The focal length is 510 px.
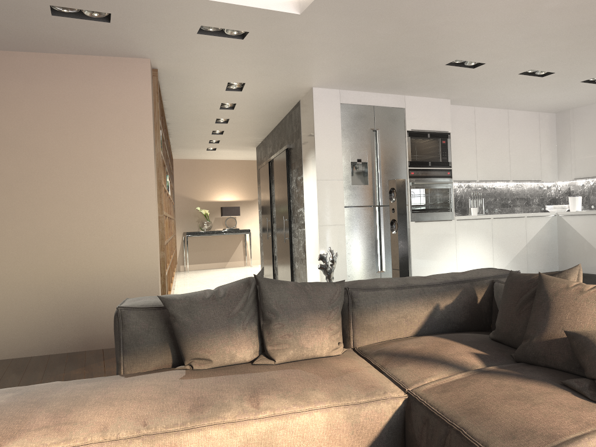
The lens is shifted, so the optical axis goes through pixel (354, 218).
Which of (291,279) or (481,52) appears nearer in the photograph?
(481,52)

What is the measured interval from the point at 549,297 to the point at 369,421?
86cm

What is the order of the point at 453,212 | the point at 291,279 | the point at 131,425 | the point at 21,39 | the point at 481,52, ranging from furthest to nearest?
the point at 291,279 > the point at 453,212 > the point at 481,52 > the point at 21,39 > the point at 131,425

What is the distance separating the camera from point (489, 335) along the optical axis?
95.4 inches

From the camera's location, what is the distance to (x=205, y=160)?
11682 millimetres

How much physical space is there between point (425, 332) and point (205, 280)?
7307 millimetres

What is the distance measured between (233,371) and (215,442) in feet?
1.38

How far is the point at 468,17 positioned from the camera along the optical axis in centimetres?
383

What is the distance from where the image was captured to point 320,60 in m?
4.73

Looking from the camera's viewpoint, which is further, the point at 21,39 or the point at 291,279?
the point at 291,279

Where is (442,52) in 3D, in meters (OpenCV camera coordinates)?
(0.80, -1.50, 4.63)

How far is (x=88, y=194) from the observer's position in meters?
4.34

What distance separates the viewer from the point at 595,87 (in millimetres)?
6187

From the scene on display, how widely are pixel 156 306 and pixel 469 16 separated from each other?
9.81 feet

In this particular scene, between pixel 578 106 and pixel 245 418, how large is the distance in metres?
7.05

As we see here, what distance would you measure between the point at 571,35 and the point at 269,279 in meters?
3.51

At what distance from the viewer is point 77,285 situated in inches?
169

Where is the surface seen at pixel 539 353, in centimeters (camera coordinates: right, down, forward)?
(70, 51, 194)

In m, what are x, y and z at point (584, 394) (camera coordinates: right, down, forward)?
(0.71, 0.54, 1.58)

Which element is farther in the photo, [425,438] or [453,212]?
[453,212]

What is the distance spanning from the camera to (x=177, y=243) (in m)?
11.4

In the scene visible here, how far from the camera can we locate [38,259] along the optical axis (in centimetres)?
422

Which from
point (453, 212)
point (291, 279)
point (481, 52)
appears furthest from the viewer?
point (291, 279)
